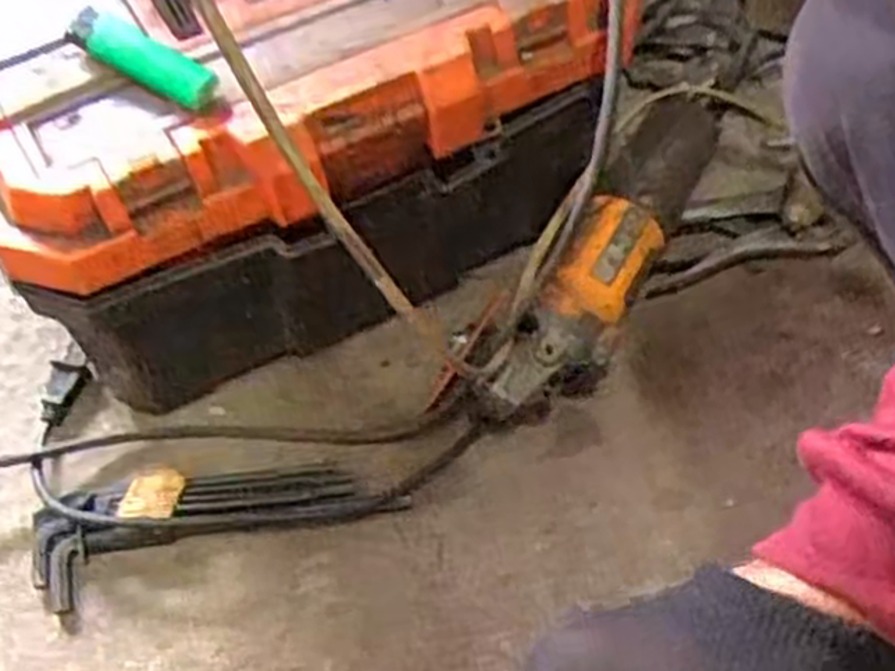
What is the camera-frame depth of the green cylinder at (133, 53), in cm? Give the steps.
Opposite edges: (73, 19), (216, 101)
Real size parallel to the image plane ≈ 8.3 cm
Size in pixels = √((216 - 73)² + (101 - 19)²) = 165 px
Focal length ≈ 1050 px
Depth = focal length × real size / size in pixels = 1050 × 8.3 / 165 = 52.8 cm
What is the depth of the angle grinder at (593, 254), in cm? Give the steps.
Opposite edges: (718, 119), (489, 410)
Real size parallel to the image plane ≈ 25.0 cm
Size in pixels = √((718 - 489)² + (410 - 119)²) = 370 px
Depth = focal length × real size / size in pixels = 1050 × 25.0 / 370 = 70.9 cm
